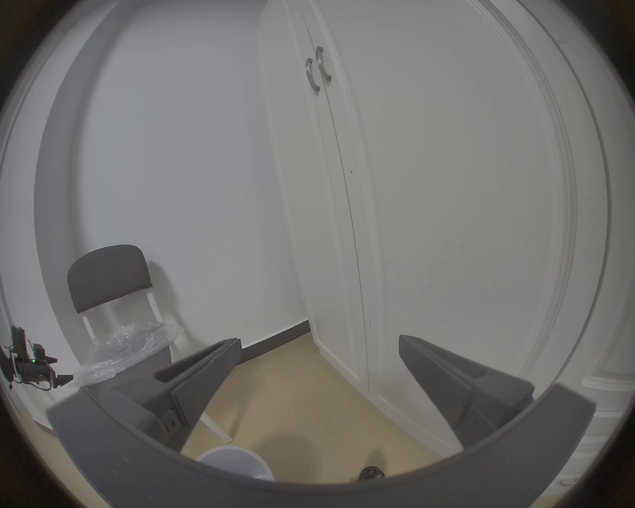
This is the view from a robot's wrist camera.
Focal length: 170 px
- Depth check: is the point at (x=275, y=147) in front of the point at (x=349, y=157) from the camera's point of view? (yes/no)
- no
- Of the point at (x=394, y=166) and the point at (x=261, y=118), which sits deeper in the scene?
- the point at (x=261, y=118)
- How far does the point at (x=428, y=285) lie from the point of view of this shot? Measure in cm. Roughly is fine.
- 24 cm
- For this image, determine the depth of the point at (x=325, y=173). Measure in cm. Roughly is fine.
- 38 cm
